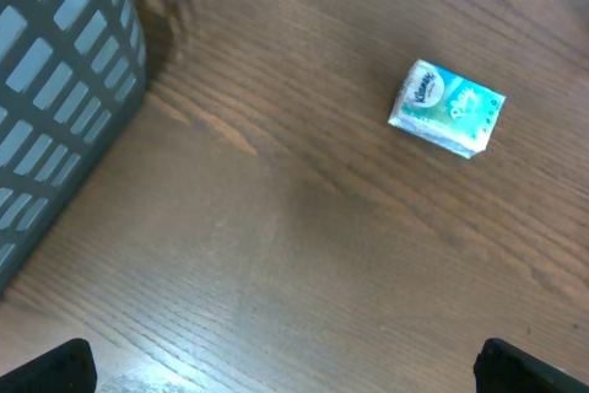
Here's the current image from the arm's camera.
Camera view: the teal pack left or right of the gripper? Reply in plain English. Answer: right
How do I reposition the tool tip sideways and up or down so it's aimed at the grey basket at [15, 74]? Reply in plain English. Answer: The move is 11.9 cm to the left and 5.4 cm up.
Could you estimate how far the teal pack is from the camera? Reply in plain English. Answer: It's 30.6 cm away.
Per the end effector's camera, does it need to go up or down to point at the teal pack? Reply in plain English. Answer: Up, as the camera sees it.
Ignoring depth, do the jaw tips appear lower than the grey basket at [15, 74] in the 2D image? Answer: Yes.
